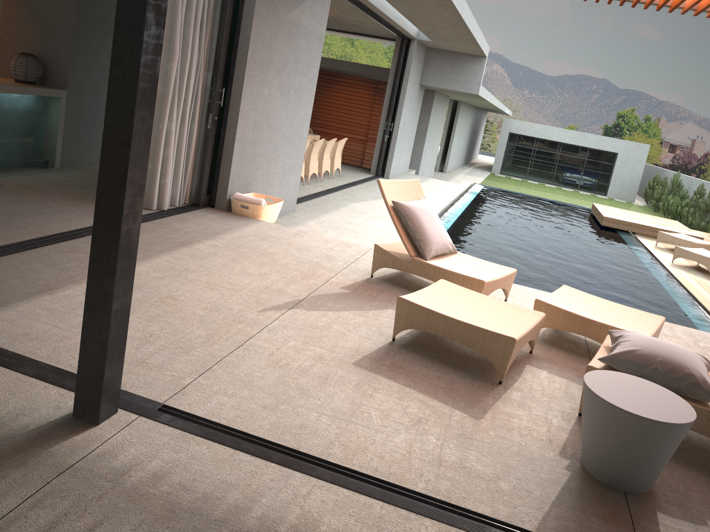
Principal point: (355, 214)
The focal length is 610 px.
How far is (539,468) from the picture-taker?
2.74 m

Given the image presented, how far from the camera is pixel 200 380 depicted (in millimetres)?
2948

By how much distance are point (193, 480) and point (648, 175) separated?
113 ft

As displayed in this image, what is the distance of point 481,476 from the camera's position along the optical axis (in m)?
2.60

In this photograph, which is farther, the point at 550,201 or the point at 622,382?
the point at 550,201

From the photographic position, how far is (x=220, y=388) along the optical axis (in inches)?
114

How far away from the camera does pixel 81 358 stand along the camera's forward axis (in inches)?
94.1

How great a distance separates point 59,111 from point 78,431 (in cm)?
551

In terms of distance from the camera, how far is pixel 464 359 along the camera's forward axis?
3816 mm

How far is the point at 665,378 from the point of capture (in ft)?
10.3

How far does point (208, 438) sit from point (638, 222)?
12.7m

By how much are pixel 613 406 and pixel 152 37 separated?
2362 mm

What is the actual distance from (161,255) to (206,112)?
227 cm

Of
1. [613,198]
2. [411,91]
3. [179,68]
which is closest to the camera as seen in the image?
[179,68]

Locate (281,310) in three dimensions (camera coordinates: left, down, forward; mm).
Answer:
(488, 635, 4047)

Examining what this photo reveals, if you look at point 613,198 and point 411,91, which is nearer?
point 411,91

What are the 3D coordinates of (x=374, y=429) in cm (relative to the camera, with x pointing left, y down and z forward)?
(-9, 98, 281)

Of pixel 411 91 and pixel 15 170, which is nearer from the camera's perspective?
pixel 15 170

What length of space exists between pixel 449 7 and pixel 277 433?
769 cm

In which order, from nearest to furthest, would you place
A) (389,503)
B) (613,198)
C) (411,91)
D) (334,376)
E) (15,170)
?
(389,503), (334,376), (15,170), (411,91), (613,198)

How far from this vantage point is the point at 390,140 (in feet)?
47.6

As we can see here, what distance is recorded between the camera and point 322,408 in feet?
9.53

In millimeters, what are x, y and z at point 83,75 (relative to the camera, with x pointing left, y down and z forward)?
(3176, -1625, 7169)
